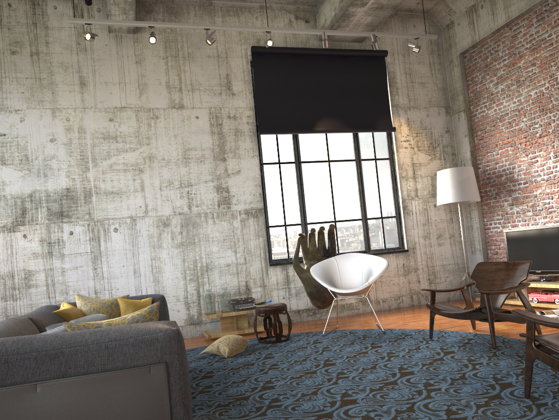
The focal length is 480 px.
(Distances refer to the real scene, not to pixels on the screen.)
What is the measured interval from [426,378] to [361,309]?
4.19 metres

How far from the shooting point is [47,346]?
2256mm

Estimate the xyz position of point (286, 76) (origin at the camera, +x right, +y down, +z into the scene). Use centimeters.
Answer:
(12, -247, 804)

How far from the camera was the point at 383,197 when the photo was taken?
852 centimetres

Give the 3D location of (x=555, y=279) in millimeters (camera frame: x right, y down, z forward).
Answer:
(4040, 789, 7069)

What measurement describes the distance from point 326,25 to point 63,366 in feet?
23.5

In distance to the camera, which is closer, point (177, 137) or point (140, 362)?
point (140, 362)

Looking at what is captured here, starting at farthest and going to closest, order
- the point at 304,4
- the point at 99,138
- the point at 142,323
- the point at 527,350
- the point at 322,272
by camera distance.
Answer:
the point at 304,4
the point at 99,138
the point at 322,272
the point at 527,350
the point at 142,323

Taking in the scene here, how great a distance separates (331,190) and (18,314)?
5084 mm

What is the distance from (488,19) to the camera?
25.9 feet

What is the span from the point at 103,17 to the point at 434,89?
18.9 ft

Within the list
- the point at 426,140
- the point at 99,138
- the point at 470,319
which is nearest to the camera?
the point at 470,319

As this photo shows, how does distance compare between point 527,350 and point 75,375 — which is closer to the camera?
point 75,375

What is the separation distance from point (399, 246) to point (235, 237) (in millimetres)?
2974

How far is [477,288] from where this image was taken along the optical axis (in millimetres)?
5566

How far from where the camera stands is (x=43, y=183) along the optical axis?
270 inches

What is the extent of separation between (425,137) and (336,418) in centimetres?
664

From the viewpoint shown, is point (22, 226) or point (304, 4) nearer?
point (22, 226)

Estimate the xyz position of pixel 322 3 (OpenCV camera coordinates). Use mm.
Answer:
(719, -3682, 8018)

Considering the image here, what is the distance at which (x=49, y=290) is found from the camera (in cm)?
677

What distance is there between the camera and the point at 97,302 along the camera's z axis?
4.53m

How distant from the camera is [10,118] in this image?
681 centimetres

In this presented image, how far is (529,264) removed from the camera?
5125 mm
